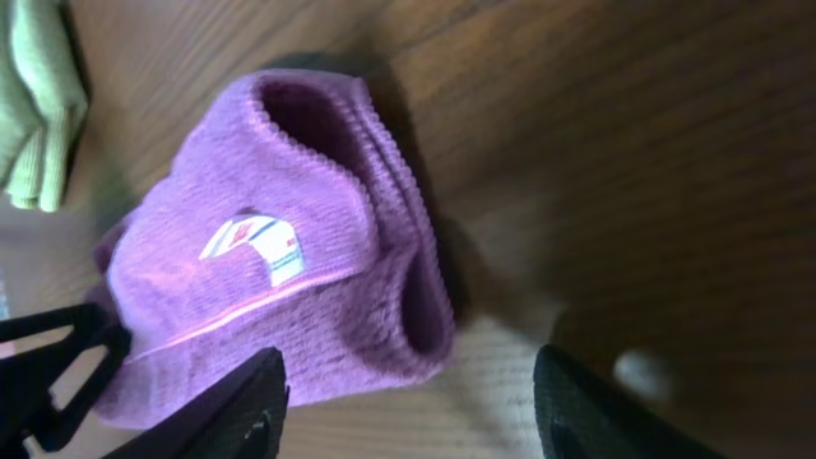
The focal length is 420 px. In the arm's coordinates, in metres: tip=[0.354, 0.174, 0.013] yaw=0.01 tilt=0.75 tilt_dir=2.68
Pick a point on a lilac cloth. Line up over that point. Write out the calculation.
Lilac cloth: at (290, 158)
Going straight down, the gripper lands at: (421, 369)
Gap right in the image: about -0.041 m
Gap up in the image: about 0.051 m
Image right, in the arm's axes = (cos(yaw), sin(yaw)) = (cos(0.01), sin(0.01)) = (1.000, 0.010)
Image up, in the arm's axes = (-sin(yaw), cos(yaw)) = (-0.010, 1.000)
Move = gap right * image right + gap up * image up = -0.041 * (1.000, 0.010) + 0.051 * (-0.010, 1.000) = (-0.042, 0.051) m
New position = tip + move = (0.354, 0.174) + (-0.042, 0.051) = (0.312, 0.225) m
Length of the move = sqrt((-0.042)^2 + 0.051^2) = 0.066 m
Lined up before moving (within 0.02 m)? 0.066 >= 0.02, so no
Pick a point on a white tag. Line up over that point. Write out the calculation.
White tag: at (262, 231)
Going straight down, the gripper lands at: (421, 369)
Gap right in the image: about -0.068 m
Gap up in the image: about 0.028 m
Image right, in the arm's axes = (cos(yaw), sin(yaw)) = (cos(0.01), sin(0.01)) = (1.000, 0.010)
Image up, in the arm's axes = (-sin(yaw), cos(yaw)) = (-0.010, 1.000)
Move = gap right * image right + gap up * image up = -0.068 * (1.000, 0.010) + 0.028 * (-0.010, 1.000) = (-0.068, 0.027) m
New position = tip + move = (0.354, 0.174) + (-0.068, 0.027) = (0.286, 0.201) m
Length of the move = sqrt((-0.068)^2 + 0.027^2) = 0.073 m
Lined up before moving (within 0.02 m)? 0.073 >= 0.02, so no
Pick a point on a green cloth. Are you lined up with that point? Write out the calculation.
Green cloth: at (38, 37)
Going straight down, the gripper lands at: (421, 369)
Gap right in the image: about -0.333 m
Gap up in the image: about 0.143 m
Image right, in the arm's axes = (cos(yaw), sin(yaw)) = (cos(0.01), sin(0.01)) = (1.000, 0.010)
Image up, in the arm's axes = (-sin(yaw), cos(yaw)) = (-0.010, 1.000)
Move = gap right * image right + gap up * image up = -0.333 * (1.000, 0.010) + 0.143 * (-0.010, 1.000) = (-0.334, 0.140) m
New position = tip + move = (0.354, 0.174) + (-0.334, 0.140) = (0.020, 0.314) m
Length of the move = sqrt((-0.334)^2 + 0.140^2) = 0.362 m
Lined up (within 0.02 m)? 0.362 >= 0.02, so no
